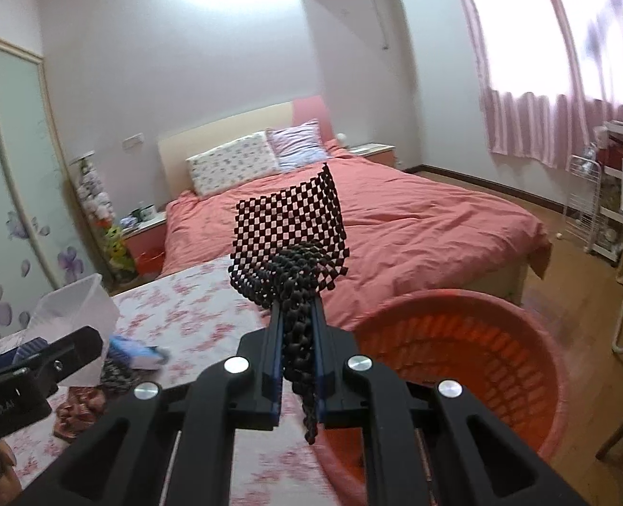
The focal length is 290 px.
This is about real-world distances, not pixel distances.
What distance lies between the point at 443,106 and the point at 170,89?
101.90 inches

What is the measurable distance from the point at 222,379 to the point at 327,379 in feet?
0.09

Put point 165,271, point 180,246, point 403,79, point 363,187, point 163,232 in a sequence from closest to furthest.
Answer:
point 165,271
point 180,246
point 363,187
point 163,232
point 403,79

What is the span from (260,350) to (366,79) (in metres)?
3.09

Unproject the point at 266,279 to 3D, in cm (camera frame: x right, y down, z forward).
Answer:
(-2.0, 1.2, 13.2)

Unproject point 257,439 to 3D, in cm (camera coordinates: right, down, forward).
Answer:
(-4.7, 17.1, 22.5)

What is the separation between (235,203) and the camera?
6.155ft

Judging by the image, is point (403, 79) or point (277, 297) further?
point (403, 79)

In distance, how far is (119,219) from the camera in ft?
7.19

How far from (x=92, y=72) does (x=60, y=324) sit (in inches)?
106.96

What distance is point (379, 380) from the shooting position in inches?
2.76

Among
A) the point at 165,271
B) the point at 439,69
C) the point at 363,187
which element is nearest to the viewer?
the point at 165,271

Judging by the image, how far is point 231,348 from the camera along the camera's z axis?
340 millimetres

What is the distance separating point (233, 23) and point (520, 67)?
2.43 m

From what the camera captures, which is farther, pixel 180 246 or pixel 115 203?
pixel 115 203

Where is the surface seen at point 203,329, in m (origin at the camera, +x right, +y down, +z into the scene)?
(-0.149, 0.109, 0.379)

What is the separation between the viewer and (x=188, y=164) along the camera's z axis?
2.18 m

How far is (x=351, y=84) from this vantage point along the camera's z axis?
251.7 cm

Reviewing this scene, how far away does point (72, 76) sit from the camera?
1536 mm

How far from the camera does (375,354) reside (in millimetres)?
377

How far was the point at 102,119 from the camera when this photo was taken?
1822 mm

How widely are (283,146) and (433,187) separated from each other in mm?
1382

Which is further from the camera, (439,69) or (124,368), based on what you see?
(439,69)
